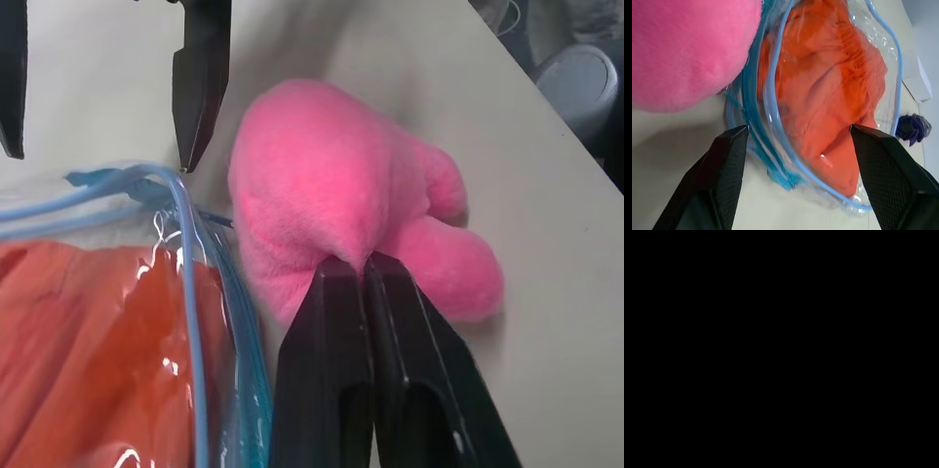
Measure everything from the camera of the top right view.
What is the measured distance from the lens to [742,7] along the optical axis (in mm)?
73

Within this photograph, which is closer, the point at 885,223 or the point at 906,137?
the point at 885,223

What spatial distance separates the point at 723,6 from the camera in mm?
67

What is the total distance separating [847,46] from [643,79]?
18.4cm

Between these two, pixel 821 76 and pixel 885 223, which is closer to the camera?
pixel 885 223

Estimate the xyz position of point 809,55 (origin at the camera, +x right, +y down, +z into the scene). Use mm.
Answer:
(20, -50, 163)

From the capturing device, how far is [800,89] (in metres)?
0.145

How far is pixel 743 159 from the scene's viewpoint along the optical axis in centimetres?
9.3

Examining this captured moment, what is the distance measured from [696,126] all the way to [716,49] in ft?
0.216

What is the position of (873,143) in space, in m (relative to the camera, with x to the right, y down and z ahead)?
(0.036, 0.012, 0.080)

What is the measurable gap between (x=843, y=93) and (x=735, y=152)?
128 millimetres

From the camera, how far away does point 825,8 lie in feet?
0.625

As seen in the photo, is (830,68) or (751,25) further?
(830,68)

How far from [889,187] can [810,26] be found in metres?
0.147

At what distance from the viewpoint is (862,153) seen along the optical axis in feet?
0.301

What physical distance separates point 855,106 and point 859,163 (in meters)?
0.099

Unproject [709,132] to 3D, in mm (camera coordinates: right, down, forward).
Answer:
(-49, 11, 123)

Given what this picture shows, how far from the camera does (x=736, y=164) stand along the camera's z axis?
0.079 meters

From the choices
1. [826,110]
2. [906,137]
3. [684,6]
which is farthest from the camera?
[906,137]

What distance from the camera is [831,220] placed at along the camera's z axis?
0.200 metres

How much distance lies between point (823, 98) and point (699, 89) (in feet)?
0.354

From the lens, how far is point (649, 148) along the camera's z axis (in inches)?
3.91

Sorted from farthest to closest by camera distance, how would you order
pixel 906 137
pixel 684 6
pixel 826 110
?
pixel 906 137, pixel 826 110, pixel 684 6
